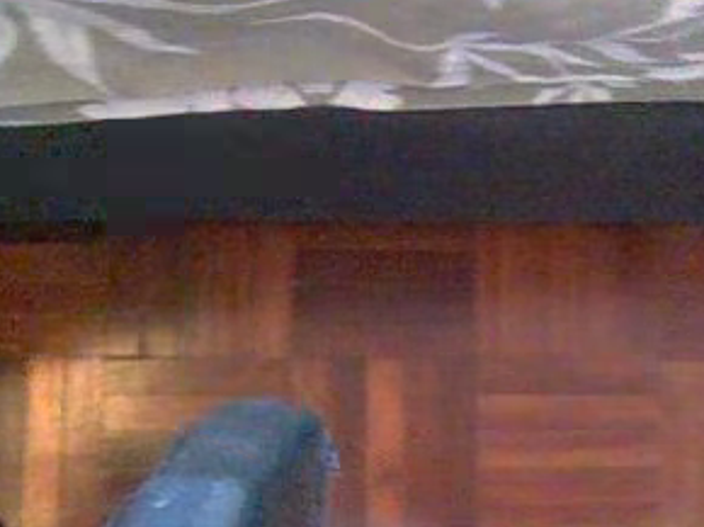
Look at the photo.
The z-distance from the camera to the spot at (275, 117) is 18.6 inches.
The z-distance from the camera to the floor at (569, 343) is 27.5 inches.
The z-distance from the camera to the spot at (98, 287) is 28.9 inches.
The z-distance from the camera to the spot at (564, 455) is 27.1 inches.
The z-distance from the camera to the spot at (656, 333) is 27.6 inches.
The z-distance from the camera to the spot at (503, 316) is 27.9 inches.
